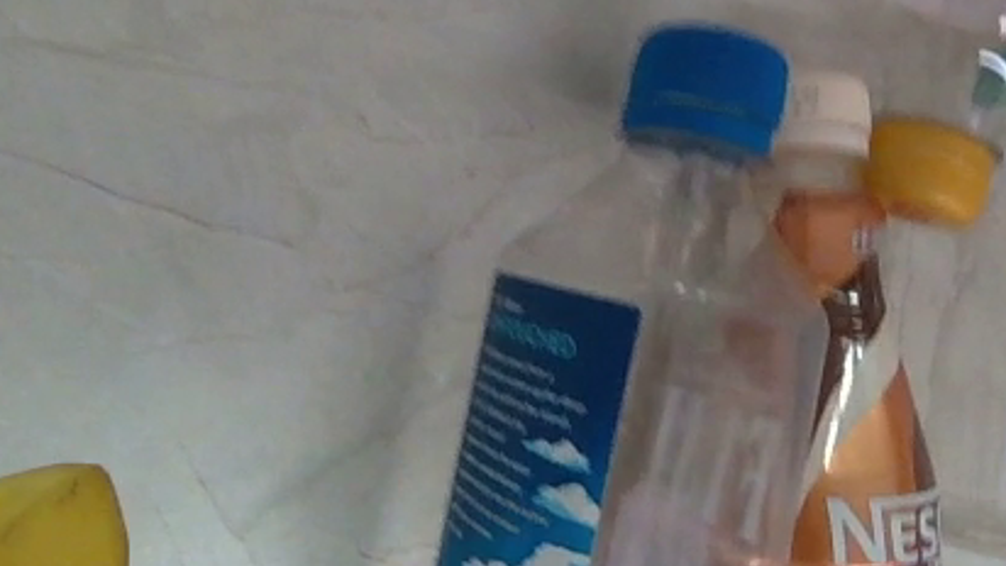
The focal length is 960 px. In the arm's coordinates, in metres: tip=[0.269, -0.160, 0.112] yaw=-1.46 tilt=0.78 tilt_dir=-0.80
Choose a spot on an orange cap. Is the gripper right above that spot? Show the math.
Orange cap: pixel (933, 171)
Spot straight below the gripper: (242, 354)
Offset right in the picture: about 0.142 m
Offset up in the picture: about 0.029 m
Picture right, in the arm's axes = (cos(yaw), sin(yaw)) = (cos(-1.46), sin(-1.46)) = (0.111, -0.994)
Picture up, in the arm's axes = (-sin(yaw), cos(yaw)) = (0.994, 0.111)
Move = offset right * picture right + offset up * picture up = 0.142 * (0.111, -0.994) + 0.029 * (0.994, 0.111) = (0.045, -0.138) m
Goal = tip + move = (0.269, -0.160) + (0.045, -0.138) = (0.314, -0.298) m
Length of the move = sqrt(0.045^2 + (-0.138)^2) = 0.145 m
Lined up (within 0.02 m)? 0.145 >= 0.02, so no
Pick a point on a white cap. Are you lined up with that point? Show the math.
White cap: pixel (828, 113)
Spot straight below the gripper: (242, 354)
Offset right in the picture: about 0.118 m
Offset up in the picture: about 0.043 m
Picture right, in the arm's axes = (cos(yaw), sin(yaw)) = (cos(-1.46), sin(-1.46)) = (0.111, -0.994)
Picture up, in the arm's axes = (-sin(yaw), cos(yaw)) = (0.994, 0.111)
Move = offset right * picture right + offset up * picture up = 0.118 * (0.111, -0.994) + 0.043 * (0.994, 0.111) = (0.056, -0.113) m
Goal = tip + move = (0.269, -0.160) + (0.056, -0.113) = (0.325, -0.273) m
Length of the move = sqrt(0.056^2 + (-0.113)^2) = 0.126 m
Lined up (within 0.02 m)? 0.126 >= 0.02, so no
